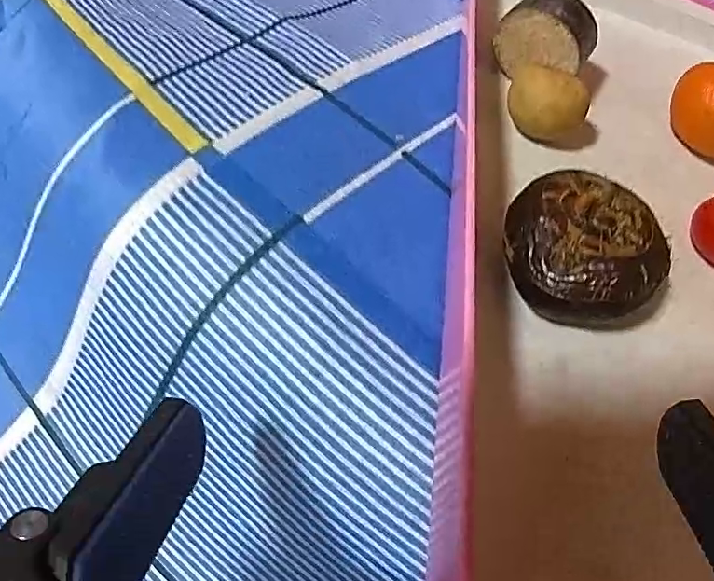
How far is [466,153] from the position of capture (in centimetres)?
13.9

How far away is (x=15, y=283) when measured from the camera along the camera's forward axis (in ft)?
0.59

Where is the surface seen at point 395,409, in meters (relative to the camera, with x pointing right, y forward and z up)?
(0.009, 0.138, -0.029)

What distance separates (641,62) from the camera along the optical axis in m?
0.24

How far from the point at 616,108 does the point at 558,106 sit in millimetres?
56

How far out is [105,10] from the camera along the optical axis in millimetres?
200

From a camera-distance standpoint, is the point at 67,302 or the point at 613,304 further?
the point at 67,302

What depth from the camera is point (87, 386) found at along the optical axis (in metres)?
0.17

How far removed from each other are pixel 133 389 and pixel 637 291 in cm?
14.2

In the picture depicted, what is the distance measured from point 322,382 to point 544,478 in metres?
0.06

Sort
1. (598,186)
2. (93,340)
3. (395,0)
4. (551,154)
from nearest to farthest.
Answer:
(598,186), (93,340), (551,154), (395,0)

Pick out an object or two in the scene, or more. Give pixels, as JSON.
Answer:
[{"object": "tray", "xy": [456, 297]}]

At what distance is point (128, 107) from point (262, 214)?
2.61 inches

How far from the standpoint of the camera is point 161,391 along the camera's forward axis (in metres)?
0.16

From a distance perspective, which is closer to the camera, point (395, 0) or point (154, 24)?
point (154, 24)

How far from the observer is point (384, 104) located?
0.19 metres

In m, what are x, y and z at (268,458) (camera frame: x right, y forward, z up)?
(-0.023, 0.144, -0.043)

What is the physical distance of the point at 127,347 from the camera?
15.9cm
